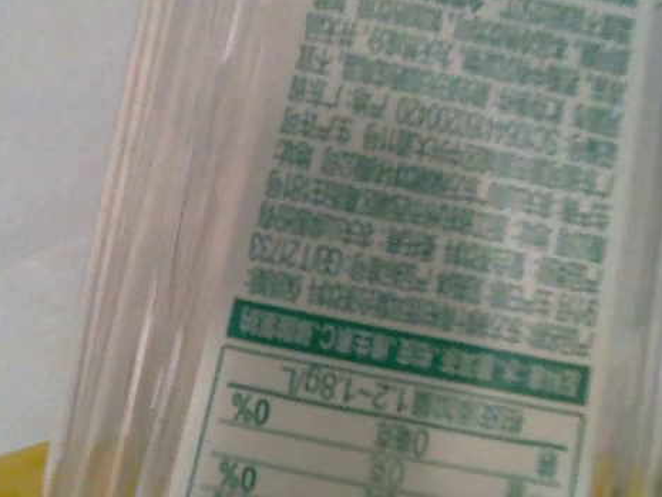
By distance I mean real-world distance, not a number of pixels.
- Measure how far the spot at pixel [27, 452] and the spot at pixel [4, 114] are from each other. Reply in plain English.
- Close to 3.0 inches.
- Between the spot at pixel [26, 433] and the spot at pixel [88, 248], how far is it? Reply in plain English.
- About 1.7 inches apart.
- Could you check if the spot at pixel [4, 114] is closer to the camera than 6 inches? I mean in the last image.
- Yes.
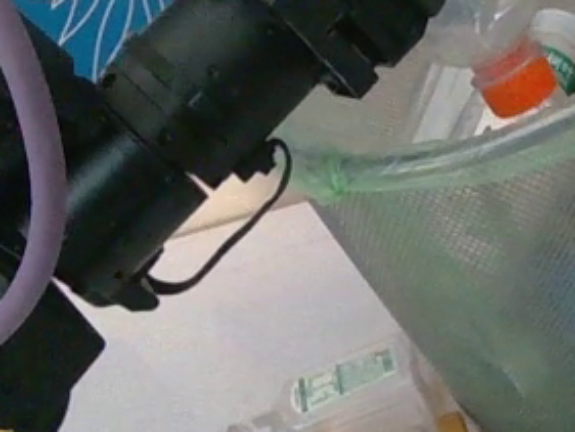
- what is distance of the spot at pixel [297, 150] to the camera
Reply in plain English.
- Roughly 13.5 inches from the viewpoint.
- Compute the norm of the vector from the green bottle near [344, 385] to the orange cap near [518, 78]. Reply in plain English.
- About 10.6 inches.
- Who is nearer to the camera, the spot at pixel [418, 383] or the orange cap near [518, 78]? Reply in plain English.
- Looks like the orange cap near [518, 78].
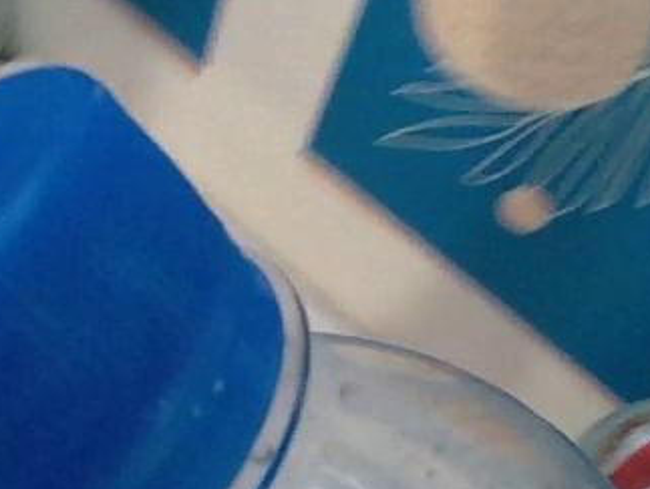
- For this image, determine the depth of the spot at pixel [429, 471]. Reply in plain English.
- Somewhere near 2.6 inches.
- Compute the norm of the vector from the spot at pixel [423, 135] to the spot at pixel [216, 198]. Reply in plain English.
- Roughly 10.2 inches.
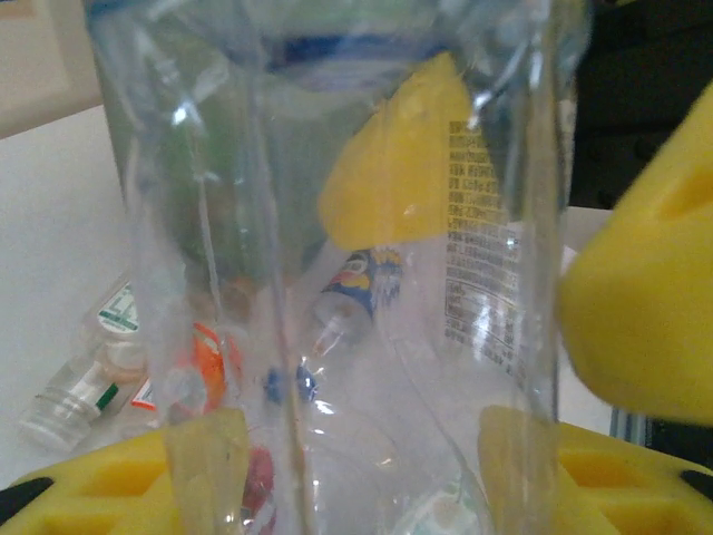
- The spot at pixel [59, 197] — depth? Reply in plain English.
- The camera is 17.1 inches from the spot at pixel [59, 197].
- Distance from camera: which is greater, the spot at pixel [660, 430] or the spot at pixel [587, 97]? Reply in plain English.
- The spot at pixel [660, 430] is farther.
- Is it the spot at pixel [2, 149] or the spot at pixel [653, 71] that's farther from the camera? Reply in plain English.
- The spot at pixel [2, 149] sits farther back.
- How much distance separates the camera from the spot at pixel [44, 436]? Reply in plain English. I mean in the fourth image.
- Approximately 10.9 inches.
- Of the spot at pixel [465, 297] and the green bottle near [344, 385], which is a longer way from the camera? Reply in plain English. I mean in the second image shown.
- It would be the green bottle near [344, 385].
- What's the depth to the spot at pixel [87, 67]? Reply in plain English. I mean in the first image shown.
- About 4.7 inches from the camera.
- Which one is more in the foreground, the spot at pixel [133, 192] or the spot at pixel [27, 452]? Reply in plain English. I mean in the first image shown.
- It's the spot at pixel [27, 452].
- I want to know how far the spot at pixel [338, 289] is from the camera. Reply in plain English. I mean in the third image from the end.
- About 27.4 inches.
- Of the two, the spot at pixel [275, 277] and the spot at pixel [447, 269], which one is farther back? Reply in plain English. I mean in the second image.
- I'd go with the spot at pixel [275, 277].
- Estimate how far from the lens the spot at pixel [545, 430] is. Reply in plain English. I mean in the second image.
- It's about 18.1 inches away.
